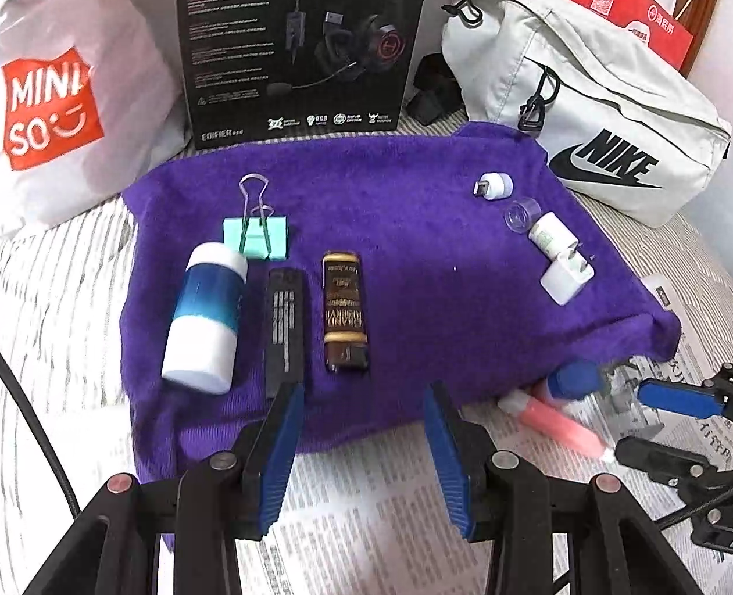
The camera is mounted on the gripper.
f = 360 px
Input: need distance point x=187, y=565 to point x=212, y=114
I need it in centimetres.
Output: 32.9 centimetres
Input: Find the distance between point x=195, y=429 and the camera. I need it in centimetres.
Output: 12.8 centimetres
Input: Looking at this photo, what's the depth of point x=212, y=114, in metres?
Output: 0.270 metres
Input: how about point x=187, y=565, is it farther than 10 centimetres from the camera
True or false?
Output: False
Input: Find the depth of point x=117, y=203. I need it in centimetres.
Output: 24.9 centimetres
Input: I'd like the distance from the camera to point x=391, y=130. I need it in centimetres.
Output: 35.0 centimetres
